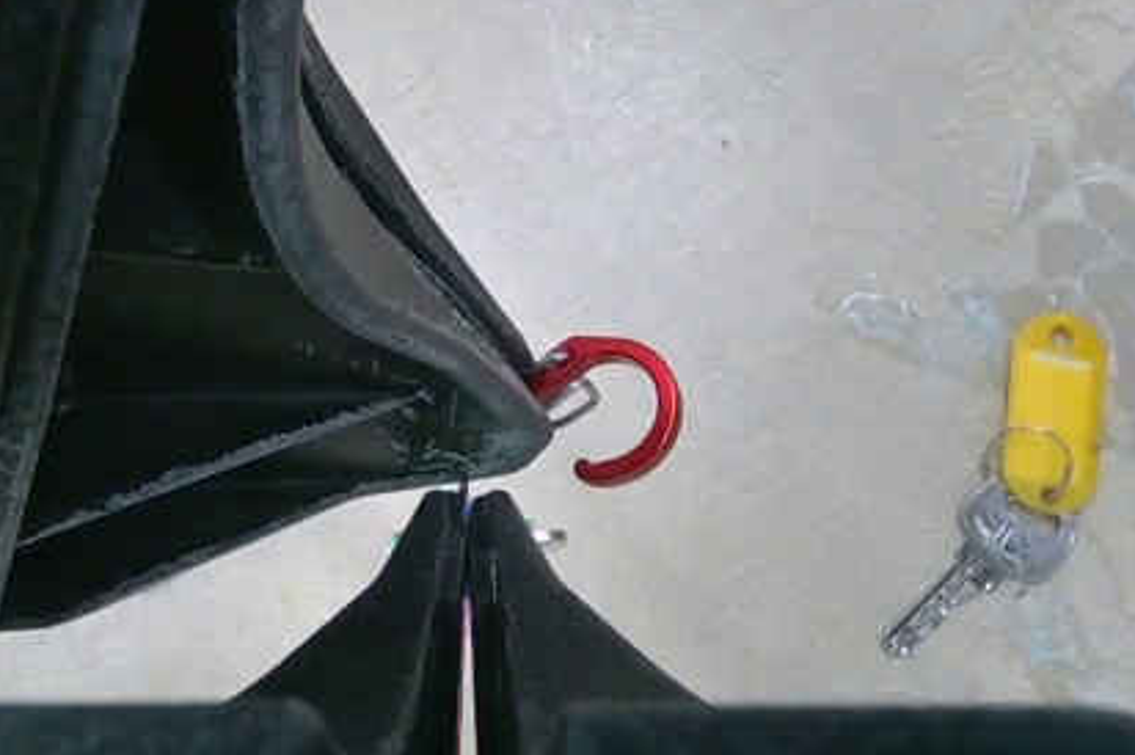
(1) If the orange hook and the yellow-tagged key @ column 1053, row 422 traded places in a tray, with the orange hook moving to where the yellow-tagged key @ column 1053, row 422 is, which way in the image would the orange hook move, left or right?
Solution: right
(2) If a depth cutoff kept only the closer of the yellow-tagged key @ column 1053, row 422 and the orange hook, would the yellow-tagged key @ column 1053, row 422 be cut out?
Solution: yes
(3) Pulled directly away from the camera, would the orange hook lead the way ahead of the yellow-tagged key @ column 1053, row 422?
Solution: no
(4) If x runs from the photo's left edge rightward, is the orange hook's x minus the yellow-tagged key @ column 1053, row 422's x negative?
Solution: yes
